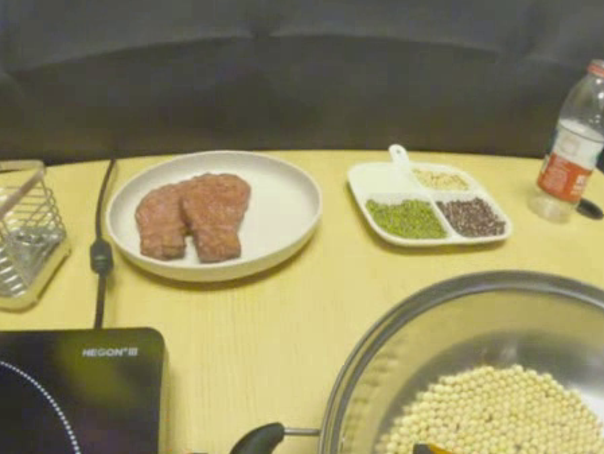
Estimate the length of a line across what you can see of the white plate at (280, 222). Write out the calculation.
Physical size ≈ 22.5 cm
Edge pixels: (106, 216), (319, 216)
Size in the image = 319 − 106 = 213 px
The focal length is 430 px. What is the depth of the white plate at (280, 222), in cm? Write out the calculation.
Depth = focal length × physical size / size in the image = 430 × 22.5 / 213 = 45.4 cm
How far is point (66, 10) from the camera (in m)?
0.369
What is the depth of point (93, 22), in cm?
39.4
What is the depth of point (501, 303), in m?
0.270
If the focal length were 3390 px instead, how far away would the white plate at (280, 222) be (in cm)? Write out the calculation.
Depth = focal length × physical size / size in the image = 3390 × 22.5 / 213 = 358.1 cm
